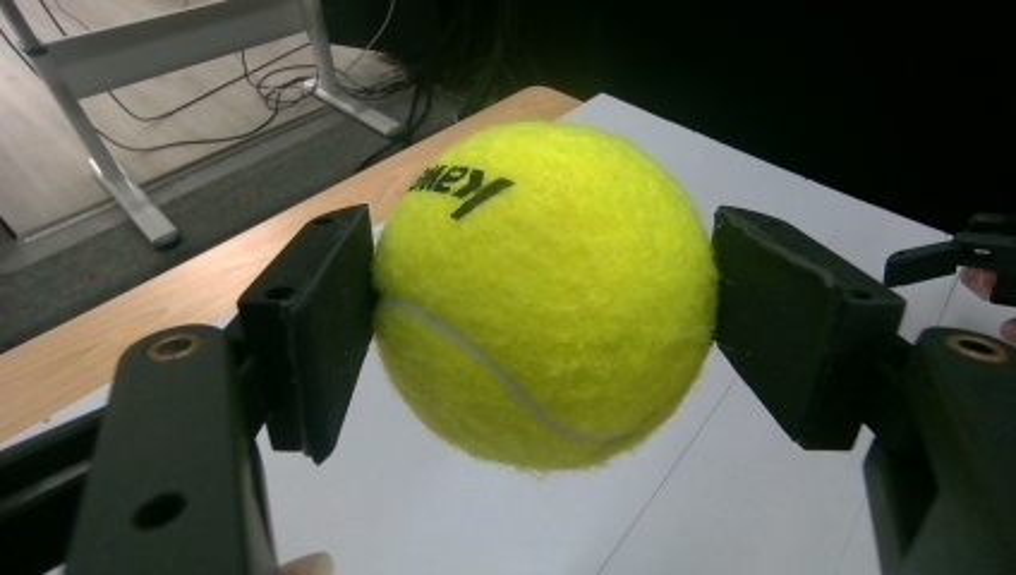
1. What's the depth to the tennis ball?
Roughly 2.6 inches.
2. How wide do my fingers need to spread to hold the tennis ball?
Roughly 2.1 inches.
